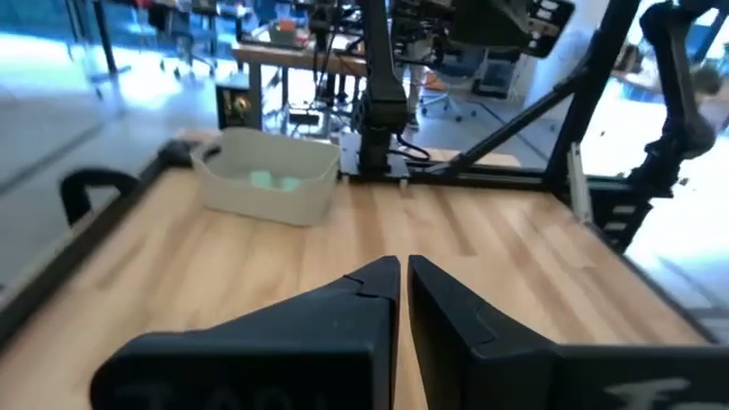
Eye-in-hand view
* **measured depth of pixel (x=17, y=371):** 30.3 cm
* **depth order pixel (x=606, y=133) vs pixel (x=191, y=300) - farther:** pixel (x=606, y=133)
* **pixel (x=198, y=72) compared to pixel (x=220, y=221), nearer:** pixel (x=220, y=221)
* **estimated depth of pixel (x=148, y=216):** 50.8 cm
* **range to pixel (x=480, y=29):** 32.8 cm
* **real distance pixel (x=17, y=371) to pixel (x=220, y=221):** 26.1 cm
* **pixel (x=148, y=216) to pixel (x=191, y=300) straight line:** 18.5 cm
